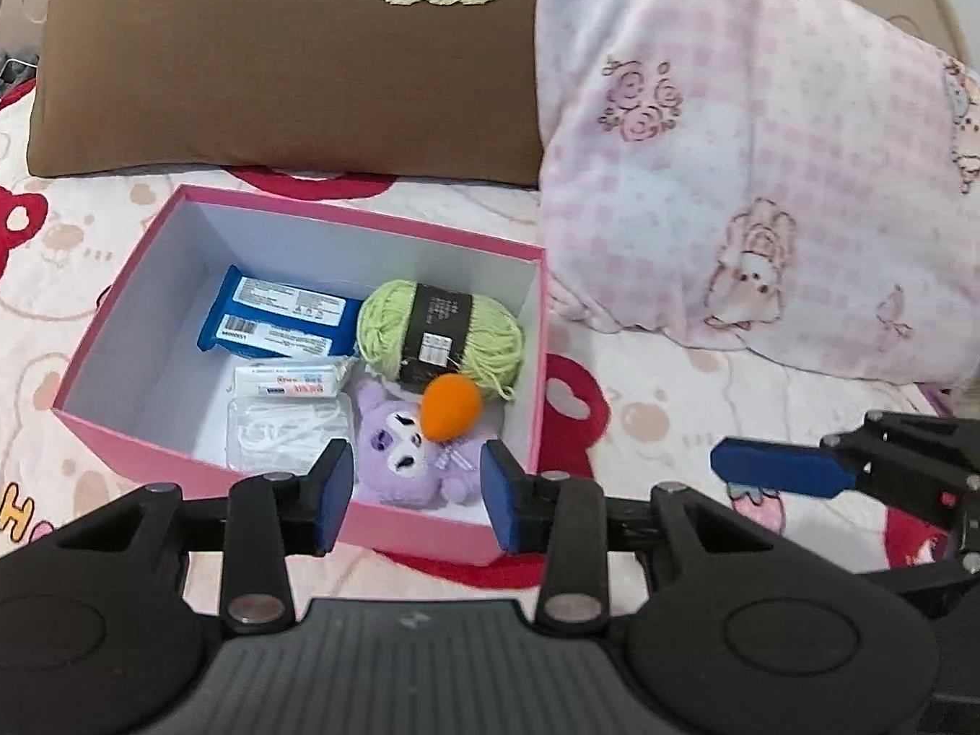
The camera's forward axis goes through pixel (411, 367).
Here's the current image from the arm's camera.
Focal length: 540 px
Taking the camera as the origin, where is the orange egg-shaped sponge? Express it as x, y, z in inches along x right, y down, z forward.
[1.0, 2.1, 13.9]

Camera-frame coordinates of the purple plush toy (x right, y down, z forward), in inches?
[-0.1, 3.2, 13.8]

What is the position of the blue packet expressed in the camera frame? Axes: x right, y down, z forward. Answer in inches.
[-4.2, -0.3, 16.6]

Locate the green yarn ball in 3D relative to the camera. Output x, y, z in inches, where the axes are x right, y down, z forward.
[0.8, 0.1, 14.7]

Where in 3D space is the small white pack, relative to the camera? Use the camera axes x right, y down, z forward and give the answer in inches.
[-3.3, 1.5, 14.3]

